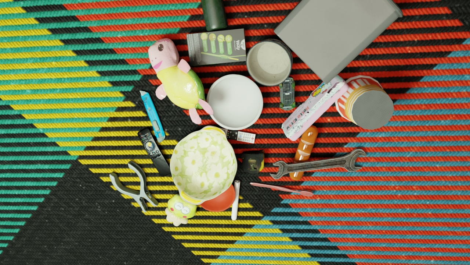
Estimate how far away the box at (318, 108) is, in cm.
86.8
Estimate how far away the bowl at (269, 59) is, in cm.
84.3
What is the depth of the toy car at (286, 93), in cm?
88.6
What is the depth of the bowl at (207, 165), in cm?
94.0
